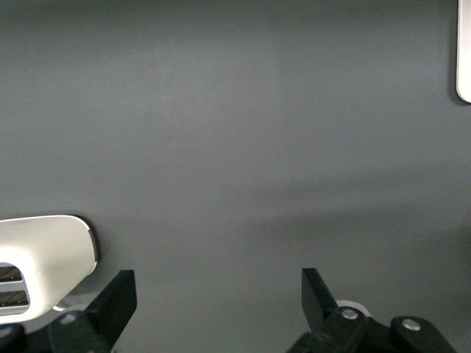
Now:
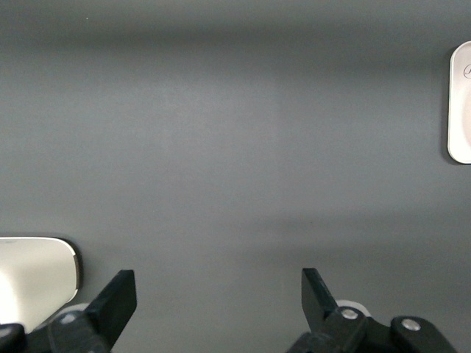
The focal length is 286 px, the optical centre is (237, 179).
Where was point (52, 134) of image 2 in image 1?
[49, 111]
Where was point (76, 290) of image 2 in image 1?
[96, 263]
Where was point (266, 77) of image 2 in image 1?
[262, 30]
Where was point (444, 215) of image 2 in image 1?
[454, 159]
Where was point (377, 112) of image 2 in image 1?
[381, 57]
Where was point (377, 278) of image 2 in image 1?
[387, 227]
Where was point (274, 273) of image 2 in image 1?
[286, 230]
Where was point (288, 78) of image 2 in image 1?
[286, 29]
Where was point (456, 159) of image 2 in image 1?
[466, 100]
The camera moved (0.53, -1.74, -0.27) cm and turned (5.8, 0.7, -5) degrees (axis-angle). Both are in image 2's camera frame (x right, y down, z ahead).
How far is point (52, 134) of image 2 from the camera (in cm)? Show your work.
Match in image 1: (49, 111)
Lens distortion: small
Corrected for the turn = (49, 111) rotated by (-5.8, -0.7, 5) degrees = (53, 125)
Disparity in y = 125 - 134 = -9 px, too small to triangulate
Estimated depth ~ 55.2 cm
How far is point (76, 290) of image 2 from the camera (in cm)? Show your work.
Match in image 1: (96, 263)
Lens distortion: small
Corrected for the turn = (96, 263) rotated by (-5.8, -0.7, 5) degrees = (78, 283)
Disparity in y = 283 - 290 = -7 px, too small to triangulate
Estimated depth ~ 56.9 cm
